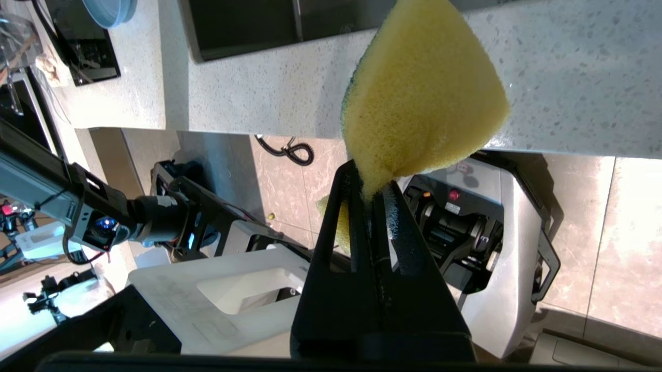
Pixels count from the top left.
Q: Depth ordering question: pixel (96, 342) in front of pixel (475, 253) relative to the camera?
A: yep
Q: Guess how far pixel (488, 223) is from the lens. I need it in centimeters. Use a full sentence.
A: From the look of it, pixel (488, 223) is 101.7cm from the camera.
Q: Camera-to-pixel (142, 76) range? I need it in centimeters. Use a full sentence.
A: From where the picture was taken, pixel (142, 76) is about 61.5cm away.
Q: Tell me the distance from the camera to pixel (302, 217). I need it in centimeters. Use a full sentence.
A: The range from the camera to pixel (302, 217) is 189.6cm.
